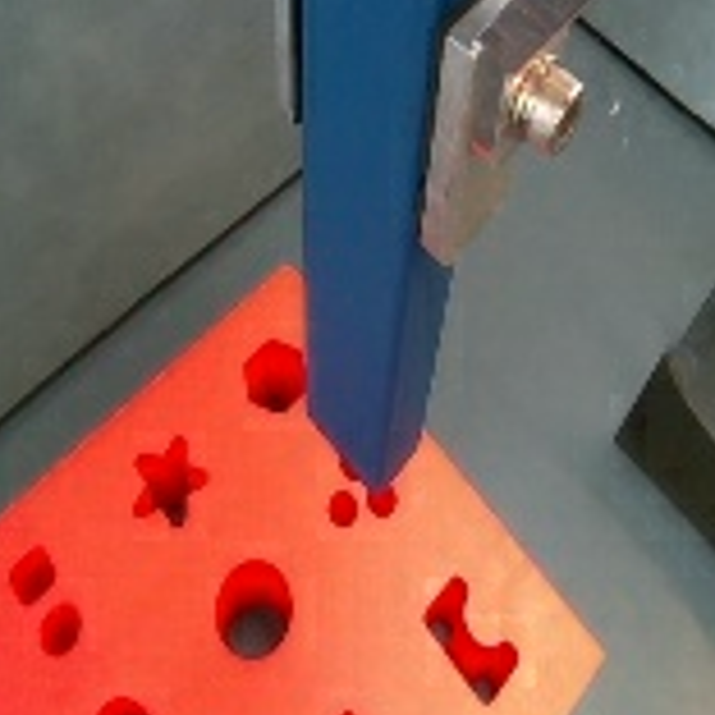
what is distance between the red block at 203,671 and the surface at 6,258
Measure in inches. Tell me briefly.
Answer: About 8.4 inches, straight-line.
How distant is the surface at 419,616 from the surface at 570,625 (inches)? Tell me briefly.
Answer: ~2.8 inches
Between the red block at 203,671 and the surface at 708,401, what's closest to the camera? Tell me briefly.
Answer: the red block at 203,671
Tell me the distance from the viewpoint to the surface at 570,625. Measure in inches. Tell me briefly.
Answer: Looks like 13.7 inches.
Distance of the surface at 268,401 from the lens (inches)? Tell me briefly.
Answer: Around 16.5 inches.
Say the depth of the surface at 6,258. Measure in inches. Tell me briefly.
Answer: 15.8 inches from the camera.
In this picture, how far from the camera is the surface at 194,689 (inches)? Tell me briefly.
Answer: It's 12.6 inches away.
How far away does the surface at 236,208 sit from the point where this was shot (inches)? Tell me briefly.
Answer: Looks like 19.0 inches.
